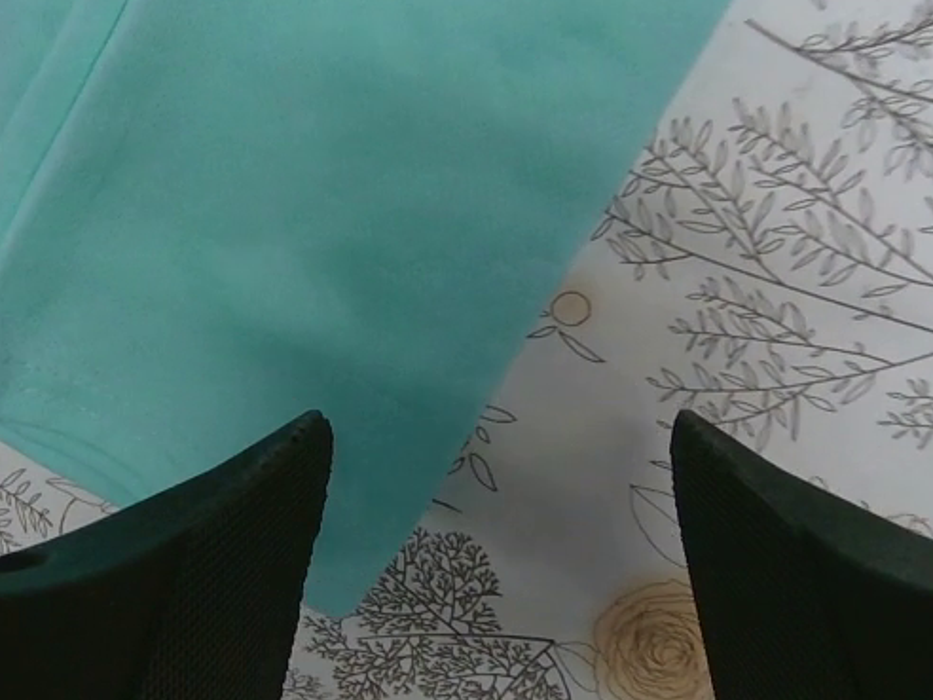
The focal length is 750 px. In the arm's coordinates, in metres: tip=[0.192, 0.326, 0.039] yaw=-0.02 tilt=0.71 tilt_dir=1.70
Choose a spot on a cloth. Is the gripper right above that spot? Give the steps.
Cloth: at (279, 154)
Going straight down, the gripper lands at: (512, 398)
Gap right in the image: about -0.052 m
Gap up in the image: about 0.055 m
Image right, in the arm's axes = (cos(yaw), sin(yaw)) = (cos(-0.02), sin(-0.02)) = (1.000, -0.020)
Image up, in the arm's axes = (-sin(yaw), cos(yaw)) = (0.020, 1.000)
Move = gap right * image right + gap up * image up = -0.052 * (1.000, -0.020) + 0.055 * (0.020, 1.000) = (-0.051, 0.056) m
Goal = tip + move = (0.192, 0.326) + (-0.051, 0.056) = (0.141, 0.382) m
Distance to move = sqrt((-0.051)^2 + 0.056^2) = 0.076 m
Lined up (within 0.02 m)? 0.076 >= 0.02, so no
